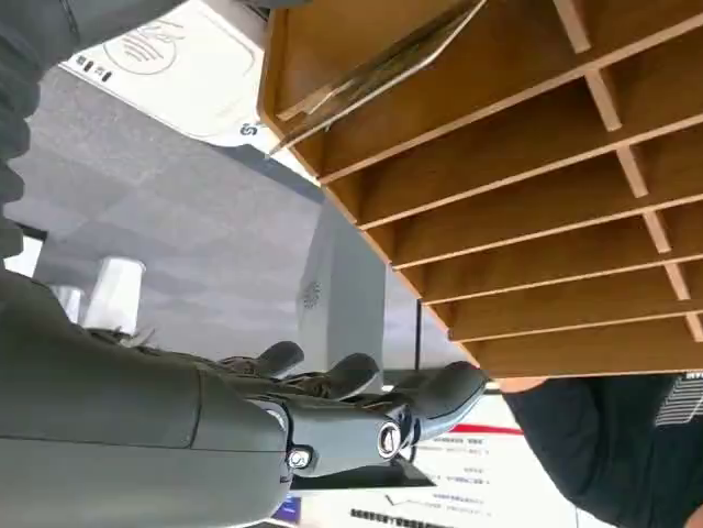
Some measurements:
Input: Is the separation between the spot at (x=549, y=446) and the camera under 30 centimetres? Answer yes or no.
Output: no
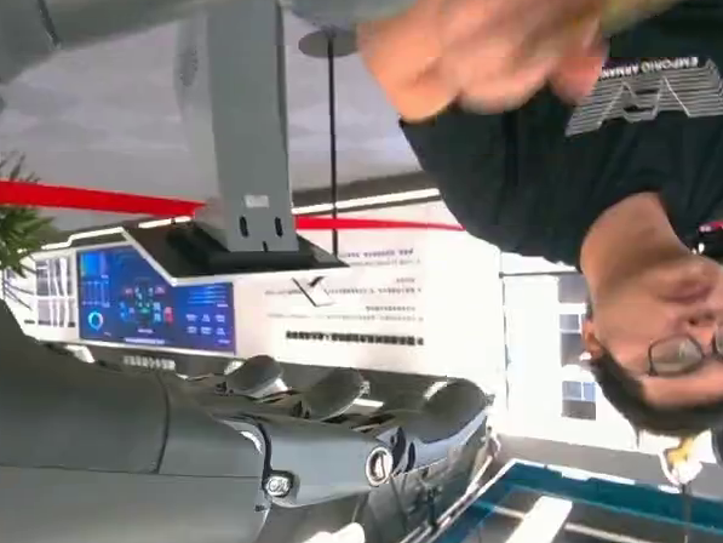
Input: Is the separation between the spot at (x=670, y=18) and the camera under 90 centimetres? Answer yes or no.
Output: yes
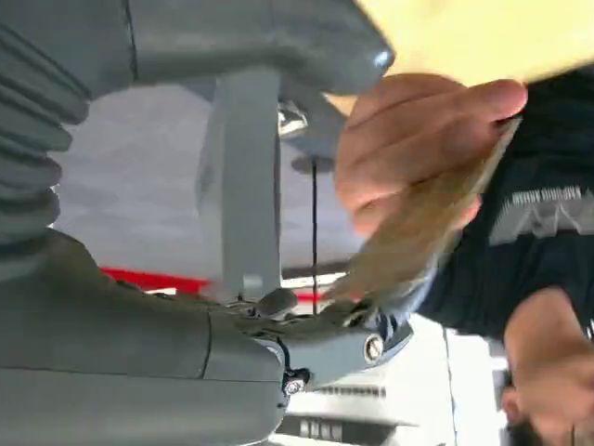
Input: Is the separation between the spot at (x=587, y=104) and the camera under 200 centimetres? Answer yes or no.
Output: yes
